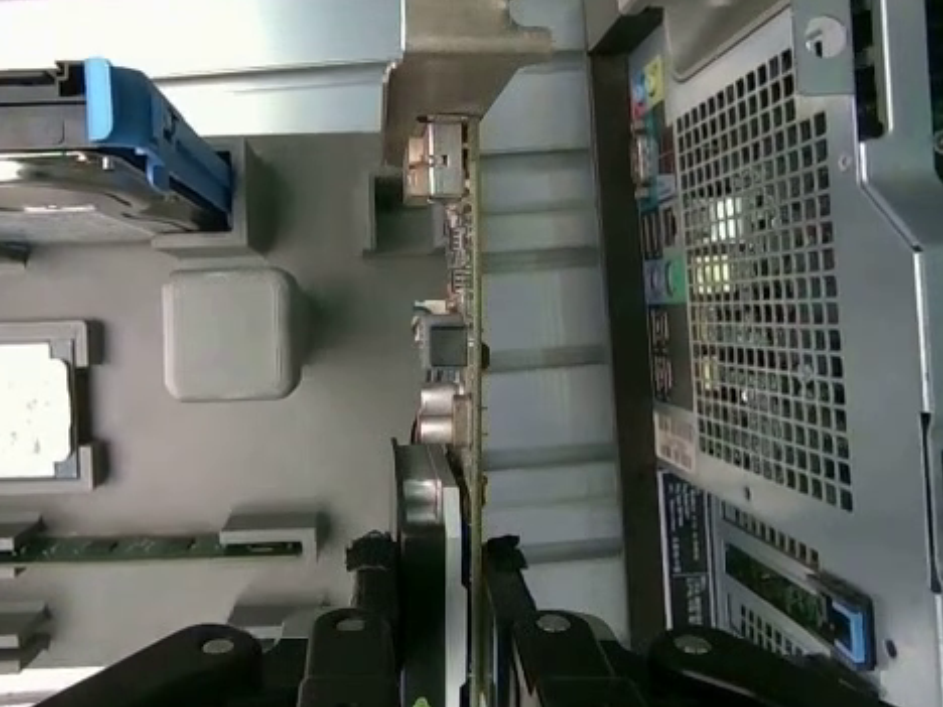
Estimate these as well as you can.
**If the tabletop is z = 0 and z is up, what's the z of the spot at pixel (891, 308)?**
It's 16.0 centimeters up.

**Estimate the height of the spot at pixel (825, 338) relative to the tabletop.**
It's 13.3 centimeters up.

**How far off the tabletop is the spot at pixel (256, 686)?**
It's 22.0 centimeters up.

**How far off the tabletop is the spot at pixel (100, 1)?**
Its height is 0.0 centimeters.

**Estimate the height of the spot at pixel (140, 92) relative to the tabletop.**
It's 15.6 centimeters up.

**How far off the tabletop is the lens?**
It's 31.9 centimeters up.

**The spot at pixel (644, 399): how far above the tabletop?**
It's 1.6 centimeters up.

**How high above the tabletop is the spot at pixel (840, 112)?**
Its height is 14.8 centimeters.

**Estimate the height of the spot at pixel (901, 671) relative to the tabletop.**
It's 15.6 centimeters up.

